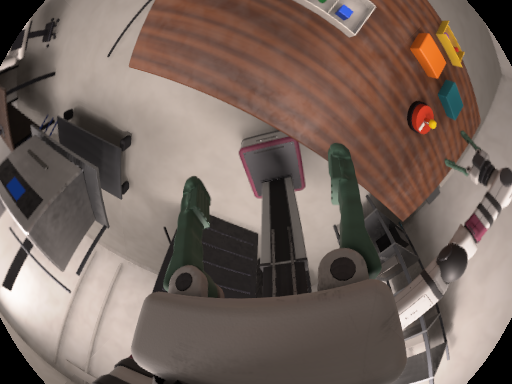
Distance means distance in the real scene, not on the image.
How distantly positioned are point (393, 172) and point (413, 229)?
2.114 metres

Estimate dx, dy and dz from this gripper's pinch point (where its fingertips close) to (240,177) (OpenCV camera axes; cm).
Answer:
(-13.9, -10.9, 132.5)

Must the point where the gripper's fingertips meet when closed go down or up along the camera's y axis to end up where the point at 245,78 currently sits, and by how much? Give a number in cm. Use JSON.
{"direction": "up", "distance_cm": 26.1}

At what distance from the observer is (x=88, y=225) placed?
957 millimetres

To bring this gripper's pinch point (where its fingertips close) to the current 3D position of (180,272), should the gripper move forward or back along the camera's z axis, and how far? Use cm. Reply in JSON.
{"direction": "back", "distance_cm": 6.8}

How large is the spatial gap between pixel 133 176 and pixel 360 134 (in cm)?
192.5

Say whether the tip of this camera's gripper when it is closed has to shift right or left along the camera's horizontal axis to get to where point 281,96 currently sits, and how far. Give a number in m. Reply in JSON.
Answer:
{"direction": "right", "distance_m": 0.057}

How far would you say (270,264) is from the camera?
679mm

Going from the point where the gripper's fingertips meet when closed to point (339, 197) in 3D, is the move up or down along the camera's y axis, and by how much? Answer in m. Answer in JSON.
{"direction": "down", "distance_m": 0.018}

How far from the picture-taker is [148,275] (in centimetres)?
288.0

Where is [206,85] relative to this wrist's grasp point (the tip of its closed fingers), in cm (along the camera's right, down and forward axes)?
(-13.1, -25.4, 22.9)

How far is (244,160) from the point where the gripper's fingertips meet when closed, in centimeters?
97.5

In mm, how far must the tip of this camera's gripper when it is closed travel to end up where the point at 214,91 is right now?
356

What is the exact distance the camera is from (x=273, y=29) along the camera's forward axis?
27.0 centimetres

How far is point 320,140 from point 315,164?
0.956m

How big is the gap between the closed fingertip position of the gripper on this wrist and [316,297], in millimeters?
107

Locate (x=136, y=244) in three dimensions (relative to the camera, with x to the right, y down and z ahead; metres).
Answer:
(-2.070, 0.909, 2.378)

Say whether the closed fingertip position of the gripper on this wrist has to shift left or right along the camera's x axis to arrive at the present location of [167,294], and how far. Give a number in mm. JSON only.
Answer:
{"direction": "left", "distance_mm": 39}

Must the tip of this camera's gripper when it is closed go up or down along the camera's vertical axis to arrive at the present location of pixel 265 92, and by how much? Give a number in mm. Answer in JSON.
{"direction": "up", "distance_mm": 231}

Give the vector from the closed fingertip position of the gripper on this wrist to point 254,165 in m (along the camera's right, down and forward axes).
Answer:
(-0.016, -0.158, 0.972)
